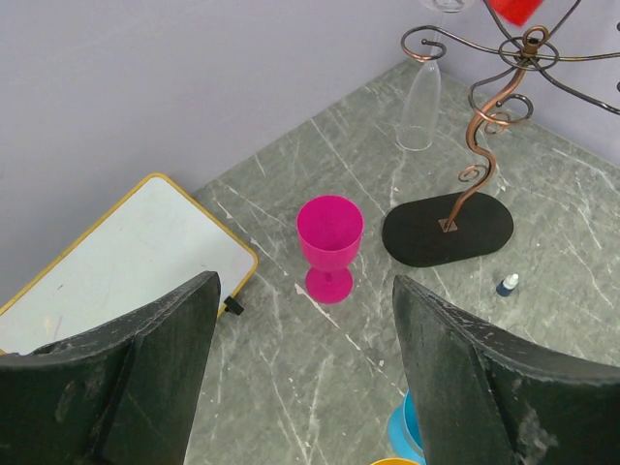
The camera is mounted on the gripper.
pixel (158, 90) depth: 53.9 centimeters.
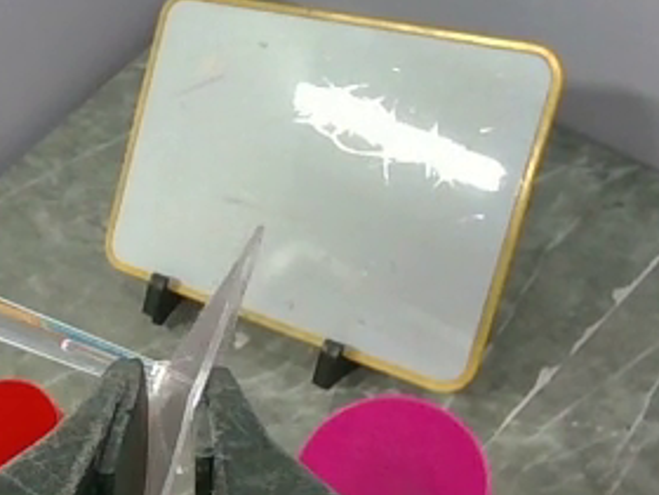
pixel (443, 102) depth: 57.8 centimeters.
